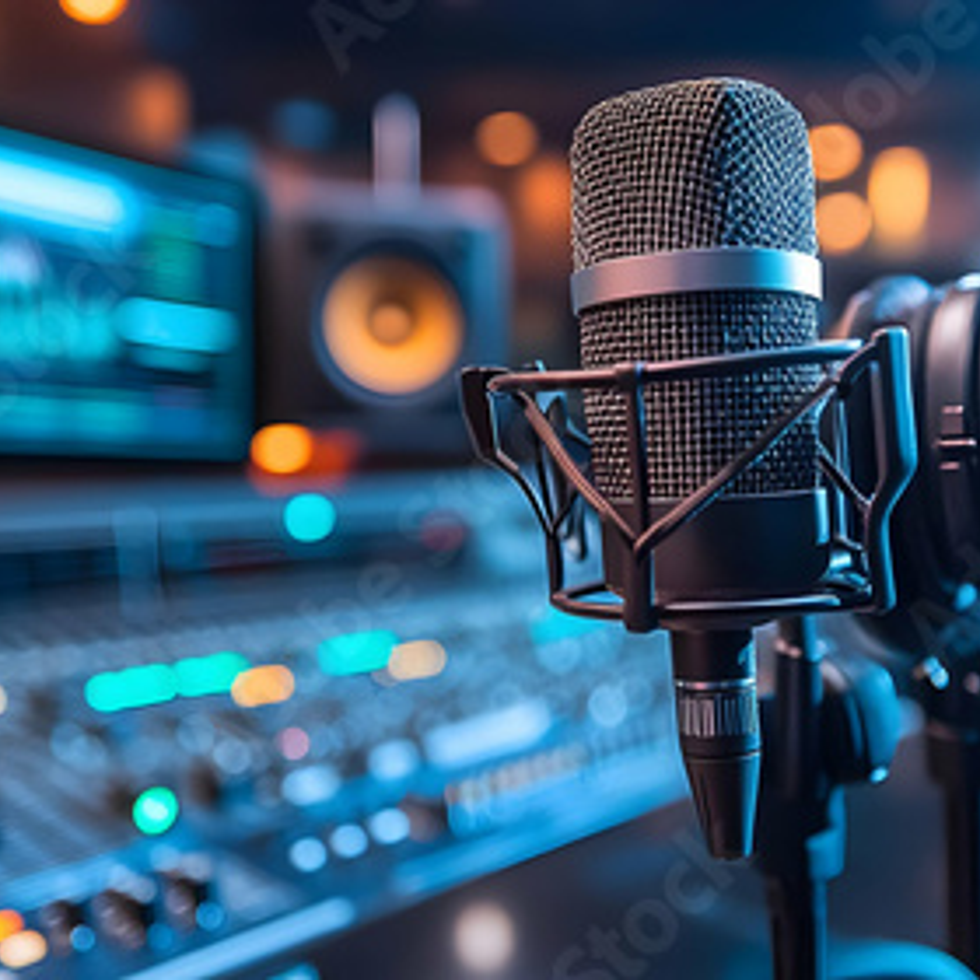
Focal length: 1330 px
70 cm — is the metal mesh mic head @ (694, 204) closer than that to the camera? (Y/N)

Y

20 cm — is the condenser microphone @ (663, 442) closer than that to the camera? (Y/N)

N

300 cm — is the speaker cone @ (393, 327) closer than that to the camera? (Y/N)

Y

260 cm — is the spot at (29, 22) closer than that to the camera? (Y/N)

Y

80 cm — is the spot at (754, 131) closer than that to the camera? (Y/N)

Y

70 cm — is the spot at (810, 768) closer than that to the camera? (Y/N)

Y

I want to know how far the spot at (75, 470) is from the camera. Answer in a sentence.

That's 102 cm.

